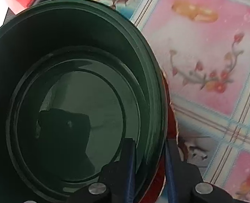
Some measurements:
The z-distance from the camera to the surface at x=75, y=150 is 19 centimetres.
From where the picture was taken, the surface at x=111, y=107 is about 18 centimetres away.
The surface at x=96, y=73 lies at roughly 19 centimetres from the camera.
From the lens, the surface at x=43, y=79 is about 21 centimetres away.
The distance separating the surface at x=111, y=107 and the surface at x=75, y=150 is roughly 5 centimetres.
The actual distance between the surface at x=96, y=73 and the surface at x=137, y=32 is close to 7 centimetres.
